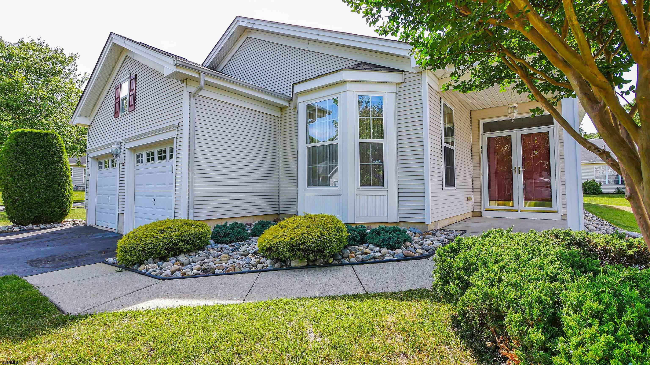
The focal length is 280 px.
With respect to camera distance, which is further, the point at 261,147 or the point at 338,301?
the point at 261,147

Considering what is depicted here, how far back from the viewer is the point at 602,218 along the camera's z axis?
8219 millimetres

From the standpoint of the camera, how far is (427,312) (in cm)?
246

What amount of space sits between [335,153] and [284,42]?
4.30 m

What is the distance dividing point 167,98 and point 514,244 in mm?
7549

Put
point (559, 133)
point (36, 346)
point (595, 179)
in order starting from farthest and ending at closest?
1. point (595, 179)
2. point (559, 133)
3. point (36, 346)

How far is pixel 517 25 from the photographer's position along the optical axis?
1992 mm

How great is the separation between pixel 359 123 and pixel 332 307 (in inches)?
176

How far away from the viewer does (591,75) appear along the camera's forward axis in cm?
170

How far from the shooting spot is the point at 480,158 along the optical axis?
28.8 ft

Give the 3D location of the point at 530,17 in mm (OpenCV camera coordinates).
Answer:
(1348, -1083, 1833)

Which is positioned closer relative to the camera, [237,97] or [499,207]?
[237,97]

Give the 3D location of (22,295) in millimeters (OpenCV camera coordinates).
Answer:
(-3416, 1274, 3150)

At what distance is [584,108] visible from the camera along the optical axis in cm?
187

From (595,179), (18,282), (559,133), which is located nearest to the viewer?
(18,282)

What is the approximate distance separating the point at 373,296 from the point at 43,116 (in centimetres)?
2170

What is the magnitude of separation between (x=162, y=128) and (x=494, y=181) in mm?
9455

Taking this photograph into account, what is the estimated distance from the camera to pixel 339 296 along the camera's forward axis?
297cm

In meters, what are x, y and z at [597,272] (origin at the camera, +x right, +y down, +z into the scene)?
(1.92, 0.63, 1.97)

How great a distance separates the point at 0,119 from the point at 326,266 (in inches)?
819

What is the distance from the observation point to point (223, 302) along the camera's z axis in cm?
290

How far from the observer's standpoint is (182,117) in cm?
640
